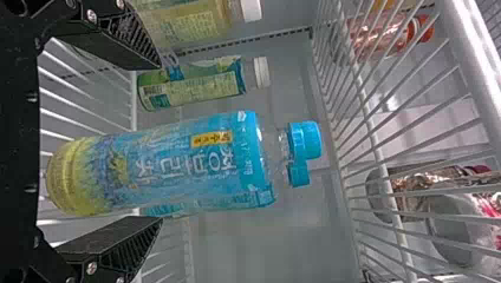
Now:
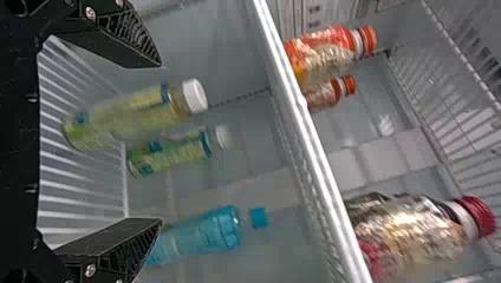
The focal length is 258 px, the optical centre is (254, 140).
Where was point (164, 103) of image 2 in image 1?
out of view
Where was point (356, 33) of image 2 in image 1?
out of view
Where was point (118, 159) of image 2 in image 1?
[128, 82]
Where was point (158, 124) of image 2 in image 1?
[195, 29]
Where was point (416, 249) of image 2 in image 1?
out of view
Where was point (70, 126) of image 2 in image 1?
hidden
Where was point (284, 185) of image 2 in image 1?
hidden
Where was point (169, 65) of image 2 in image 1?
out of view
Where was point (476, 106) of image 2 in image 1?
out of view
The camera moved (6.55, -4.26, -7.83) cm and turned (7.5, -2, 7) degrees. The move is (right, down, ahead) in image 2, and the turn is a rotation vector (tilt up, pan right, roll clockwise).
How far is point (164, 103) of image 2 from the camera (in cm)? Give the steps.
In image 1: out of view, so can't triangulate
Depth ≈ 31.0 cm
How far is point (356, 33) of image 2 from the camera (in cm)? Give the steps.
In image 1: out of view, so can't triangulate
Depth ≈ 32.6 cm
